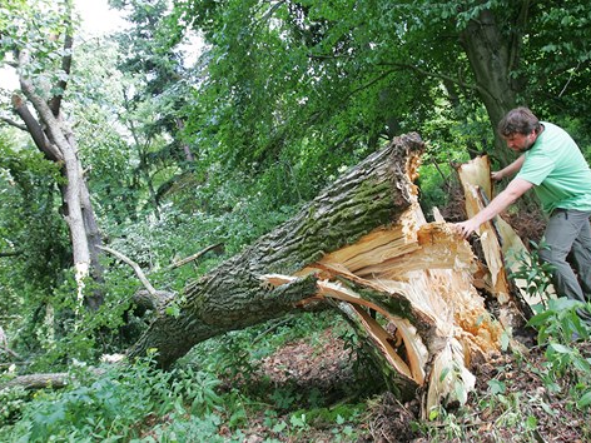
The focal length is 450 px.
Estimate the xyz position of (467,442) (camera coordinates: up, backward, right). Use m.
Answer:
(-1.18, -2.50, 0.92)

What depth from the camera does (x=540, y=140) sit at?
322cm

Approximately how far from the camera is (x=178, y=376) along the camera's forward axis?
4857 millimetres

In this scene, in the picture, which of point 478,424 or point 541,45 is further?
point 541,45

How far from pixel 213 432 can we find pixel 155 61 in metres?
17.3

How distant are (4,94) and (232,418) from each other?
8.69 meters

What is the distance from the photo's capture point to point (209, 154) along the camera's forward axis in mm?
7238

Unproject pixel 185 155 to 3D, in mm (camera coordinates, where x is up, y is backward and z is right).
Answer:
(2622, -17790, -4380)

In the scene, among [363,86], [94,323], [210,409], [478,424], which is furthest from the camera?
[363,86]

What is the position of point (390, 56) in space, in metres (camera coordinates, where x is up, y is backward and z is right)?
(2.25, -6.31, 1.28)

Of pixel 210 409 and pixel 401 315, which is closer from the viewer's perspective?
pixel 401 315

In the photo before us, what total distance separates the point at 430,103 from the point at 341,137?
2297 millimetres

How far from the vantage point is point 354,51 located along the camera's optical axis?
21.5ft

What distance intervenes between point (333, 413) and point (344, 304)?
82 cm

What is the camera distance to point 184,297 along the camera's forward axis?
431 centimetres

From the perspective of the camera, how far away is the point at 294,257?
3284 millimetres

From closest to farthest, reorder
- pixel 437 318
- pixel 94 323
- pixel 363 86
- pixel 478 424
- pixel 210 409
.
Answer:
pixel 478 424 < pixel 437 318 < pixel 210 409 < pixel 94 323 < pixel 363 86

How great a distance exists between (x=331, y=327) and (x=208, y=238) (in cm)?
273

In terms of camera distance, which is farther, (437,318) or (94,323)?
(94,323)

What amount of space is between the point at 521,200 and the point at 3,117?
383 inches

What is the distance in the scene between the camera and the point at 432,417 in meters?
2.71

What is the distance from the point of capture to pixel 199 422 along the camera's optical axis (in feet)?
9.84

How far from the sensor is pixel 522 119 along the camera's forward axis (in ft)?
10.4
